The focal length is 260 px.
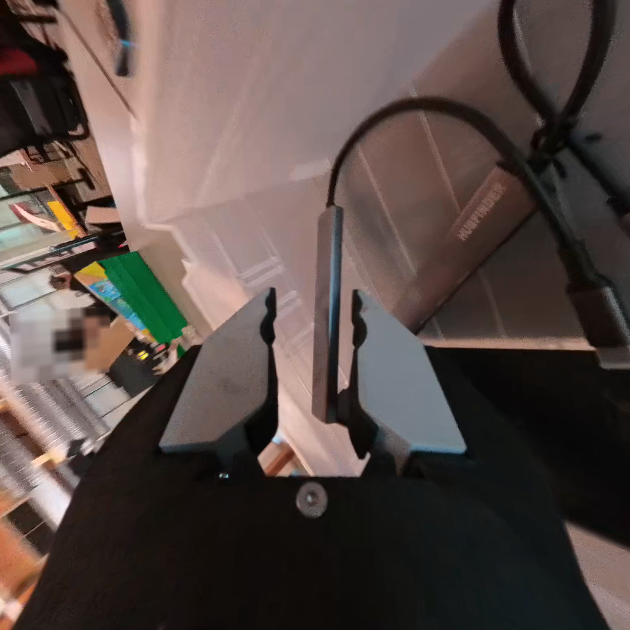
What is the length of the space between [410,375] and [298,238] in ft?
0.464

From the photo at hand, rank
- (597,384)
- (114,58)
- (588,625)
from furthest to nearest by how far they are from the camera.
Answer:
1. (114,58)
2. (597,384)
3. (588,625)

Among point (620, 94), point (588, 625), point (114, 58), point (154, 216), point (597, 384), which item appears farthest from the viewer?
point (154, 216)

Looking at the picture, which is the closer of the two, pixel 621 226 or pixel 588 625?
pixel 588 625

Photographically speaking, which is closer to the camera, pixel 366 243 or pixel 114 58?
pixel 366 243

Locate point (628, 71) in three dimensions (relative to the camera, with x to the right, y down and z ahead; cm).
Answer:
(8.9, -6.9, 7.5)

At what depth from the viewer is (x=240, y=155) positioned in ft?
0.703

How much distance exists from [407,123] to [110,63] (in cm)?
36.2

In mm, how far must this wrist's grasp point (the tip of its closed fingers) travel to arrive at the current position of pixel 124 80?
340

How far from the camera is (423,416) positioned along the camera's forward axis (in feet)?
0.227

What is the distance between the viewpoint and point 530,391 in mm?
137

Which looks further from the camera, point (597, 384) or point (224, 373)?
point (597, 384)

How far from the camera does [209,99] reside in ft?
0.673

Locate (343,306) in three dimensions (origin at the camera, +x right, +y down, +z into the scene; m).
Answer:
(0.024, -0.007, 0.217)

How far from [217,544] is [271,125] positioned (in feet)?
0.689

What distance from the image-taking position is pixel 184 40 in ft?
0.626

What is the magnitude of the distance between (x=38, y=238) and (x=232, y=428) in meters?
7.200

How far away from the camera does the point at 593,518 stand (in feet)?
0.467

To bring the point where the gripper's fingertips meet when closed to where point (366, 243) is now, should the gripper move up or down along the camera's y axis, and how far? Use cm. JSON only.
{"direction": "up", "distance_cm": 3.1}

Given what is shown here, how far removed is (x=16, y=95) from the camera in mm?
1446

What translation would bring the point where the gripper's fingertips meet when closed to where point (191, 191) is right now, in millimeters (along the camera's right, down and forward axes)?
(-145, -131, 159)

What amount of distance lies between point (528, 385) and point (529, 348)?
0.069ft

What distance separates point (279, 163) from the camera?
7.41 inches

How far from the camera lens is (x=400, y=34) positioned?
0.336 ft

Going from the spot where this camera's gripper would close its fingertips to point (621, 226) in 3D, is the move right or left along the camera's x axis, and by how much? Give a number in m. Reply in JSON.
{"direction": "right", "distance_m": 0.101}

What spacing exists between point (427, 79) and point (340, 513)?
14.6cm

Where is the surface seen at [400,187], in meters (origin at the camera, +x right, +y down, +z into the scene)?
(0.044, -0.065, 0.135)
